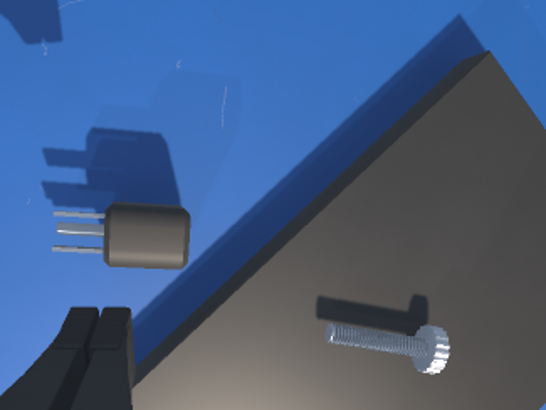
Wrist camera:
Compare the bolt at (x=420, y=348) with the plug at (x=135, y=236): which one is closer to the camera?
The plug, it seems.
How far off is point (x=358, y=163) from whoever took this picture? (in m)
The camera is 0.244 metres from point (x=358, y=163).
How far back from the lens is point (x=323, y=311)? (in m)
Estimated at 0.231 metres.
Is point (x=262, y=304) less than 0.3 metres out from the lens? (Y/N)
Y
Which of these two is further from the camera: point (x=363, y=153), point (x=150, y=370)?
Point (x=363, y=153), it's more distant.
